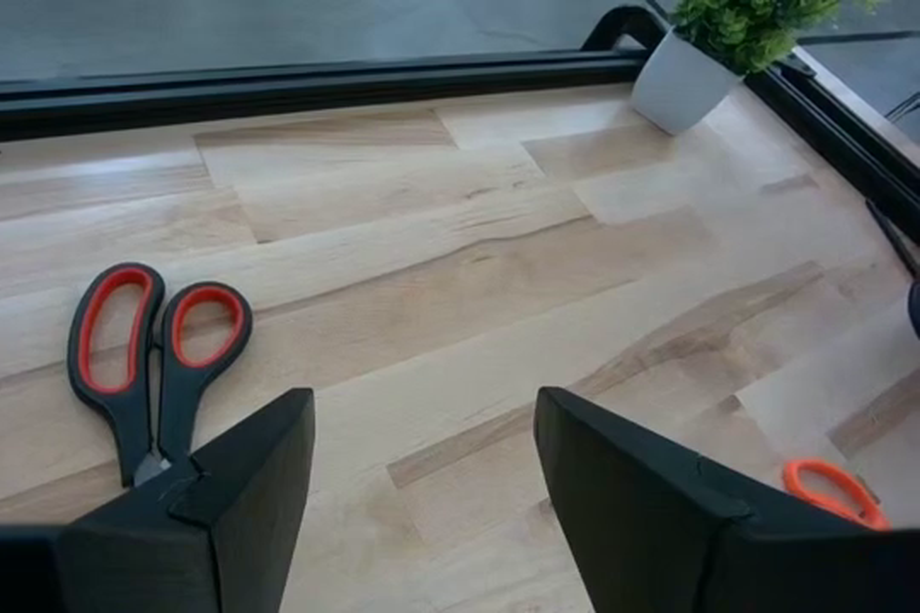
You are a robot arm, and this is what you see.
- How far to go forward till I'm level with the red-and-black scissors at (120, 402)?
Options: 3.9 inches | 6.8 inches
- 3.9 inches
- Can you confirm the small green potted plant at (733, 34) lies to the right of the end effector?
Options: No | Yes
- Yes
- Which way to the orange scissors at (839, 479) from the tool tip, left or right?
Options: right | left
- right
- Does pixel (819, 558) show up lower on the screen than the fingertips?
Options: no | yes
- yes
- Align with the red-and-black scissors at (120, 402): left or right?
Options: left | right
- left
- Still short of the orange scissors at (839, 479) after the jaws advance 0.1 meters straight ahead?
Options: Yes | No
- Yes
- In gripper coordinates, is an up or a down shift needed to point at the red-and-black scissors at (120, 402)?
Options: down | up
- down
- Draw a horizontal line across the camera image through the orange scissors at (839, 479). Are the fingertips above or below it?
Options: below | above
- above
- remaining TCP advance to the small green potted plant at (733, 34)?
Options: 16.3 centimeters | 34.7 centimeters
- 34.7 centimeters
